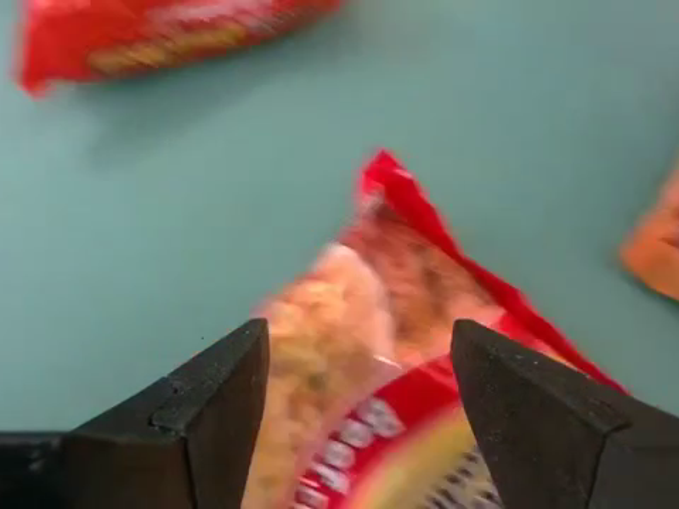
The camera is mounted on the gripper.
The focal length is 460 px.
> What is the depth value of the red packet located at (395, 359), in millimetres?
It's about 119 millimetres away.
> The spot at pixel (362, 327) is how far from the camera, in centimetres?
It's about 12.2 centimetres away.
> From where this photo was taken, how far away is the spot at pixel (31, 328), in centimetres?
Its depth is about 15.1 centimetres.
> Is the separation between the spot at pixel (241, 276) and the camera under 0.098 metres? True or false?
False
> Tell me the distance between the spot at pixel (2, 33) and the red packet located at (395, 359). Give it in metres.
That's roughly 0.220 metres.
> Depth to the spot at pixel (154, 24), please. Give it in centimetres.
Estimated at 17.2 centimetres.
